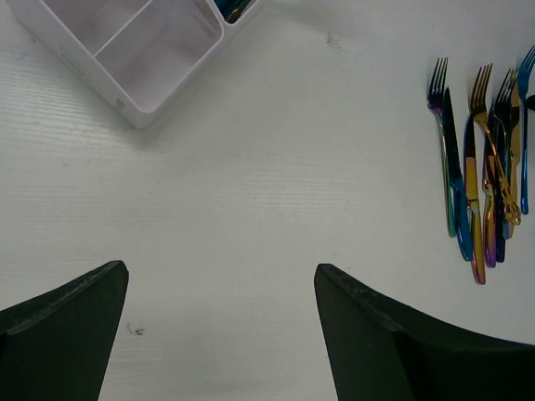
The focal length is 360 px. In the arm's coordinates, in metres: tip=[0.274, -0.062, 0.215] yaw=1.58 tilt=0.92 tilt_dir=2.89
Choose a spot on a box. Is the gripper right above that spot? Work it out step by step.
Box: pixel (137, 50)
Spot straight below the gripper: (159, 243)
Error right in the image ~ -0.023 m
Error up in the image ~ 0.161 m
Image right, in the arm's axes = (cos(yaw), sin(yaw)) = (cos(1.58), sin(1.58)) = (-0.009, 1.000)
Image up, in the arm's axes = (-sin(yaw), cos(yaw)) = (-1.000, -0.009)
Move = error right * image right + error up * image up = -0.023 * (-0.009, 1.000) + 0.161 * (-1.000, -0.009) = (-0.161, -0.024) m
Goal = tip + move = (0.274, -0.062) + (-0.161, -0.024) = (0.113, -0.086) m
Length of the move = sqrt((-0.161)**2 + (-0.024)**2) = 0.163 m
Lined up (within 0.02 m)? 0.163 >= 0.02, so no
